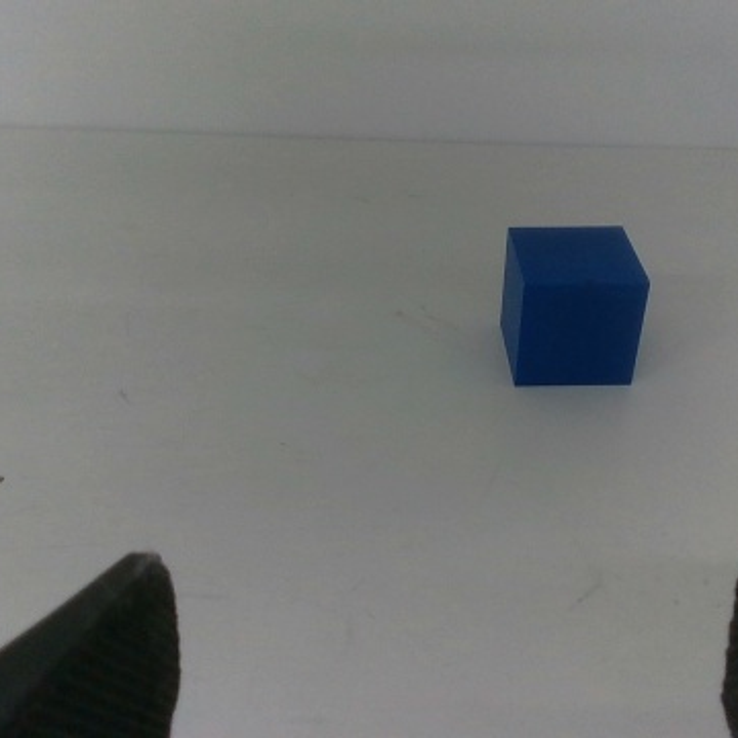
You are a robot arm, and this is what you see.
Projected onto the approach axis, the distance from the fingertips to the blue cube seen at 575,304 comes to 0.263 metres.
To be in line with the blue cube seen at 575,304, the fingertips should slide 0.062 metres to the right.
